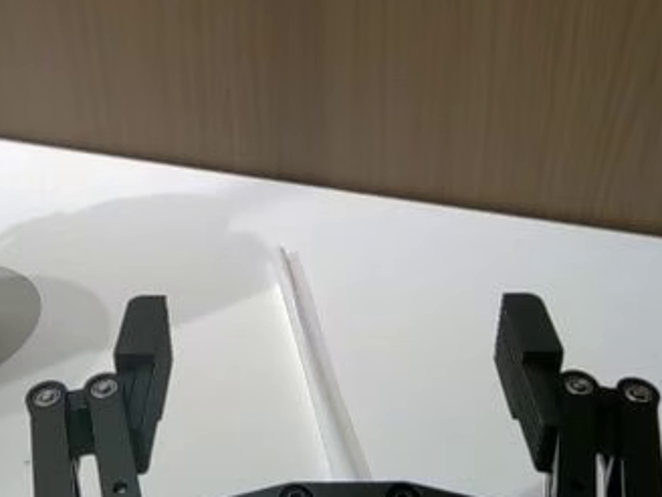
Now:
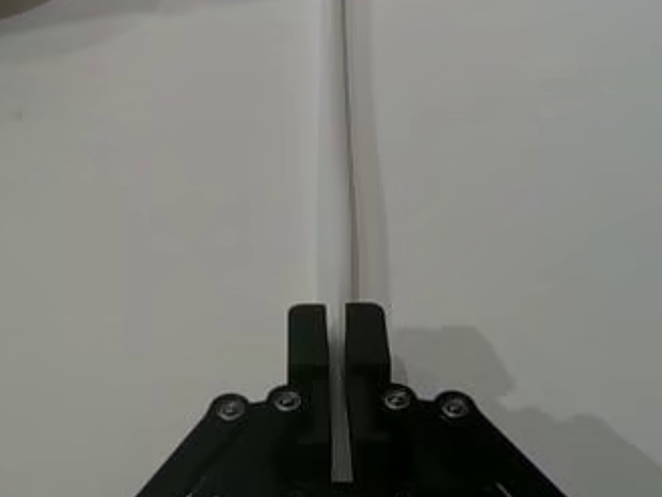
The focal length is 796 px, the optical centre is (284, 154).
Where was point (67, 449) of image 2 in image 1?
out of view
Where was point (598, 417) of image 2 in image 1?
out of view
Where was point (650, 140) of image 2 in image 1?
[497, 383]
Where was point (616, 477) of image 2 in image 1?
out of view
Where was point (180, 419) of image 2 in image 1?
out of view
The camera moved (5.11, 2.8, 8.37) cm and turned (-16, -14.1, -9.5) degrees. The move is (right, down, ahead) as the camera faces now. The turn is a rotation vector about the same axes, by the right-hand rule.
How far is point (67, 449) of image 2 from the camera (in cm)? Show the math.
In image 1: out of view, so can't triangulate
Depth by eye ≈ 16.5 cm
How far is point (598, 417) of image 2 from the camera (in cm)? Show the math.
In image 1: out of view, so can't triangulate
Depth by eye ≈ 16.5 cm
